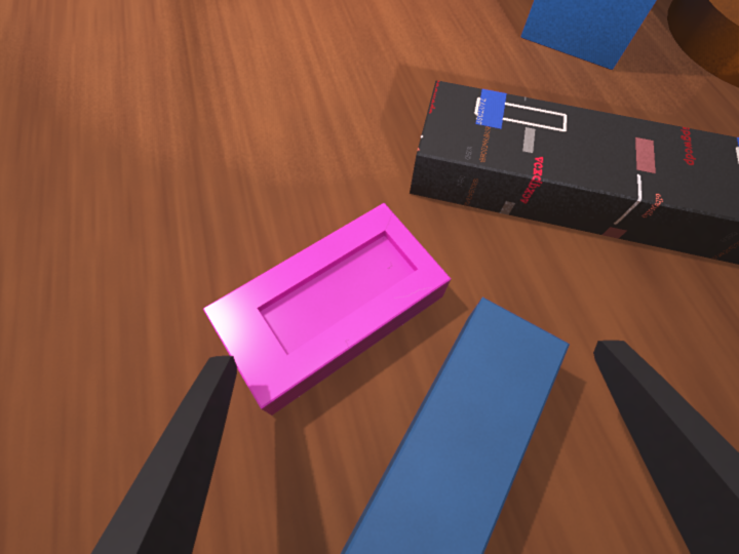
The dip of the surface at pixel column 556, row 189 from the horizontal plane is 89 deg.
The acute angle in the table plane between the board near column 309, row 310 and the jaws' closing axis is 34 deg.
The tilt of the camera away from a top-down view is 25 deg.
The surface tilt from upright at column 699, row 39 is 0 deg.
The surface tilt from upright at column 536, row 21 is 0 deg.
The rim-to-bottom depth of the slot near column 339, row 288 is 0.4cm.
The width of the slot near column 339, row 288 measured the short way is 2.1cm.
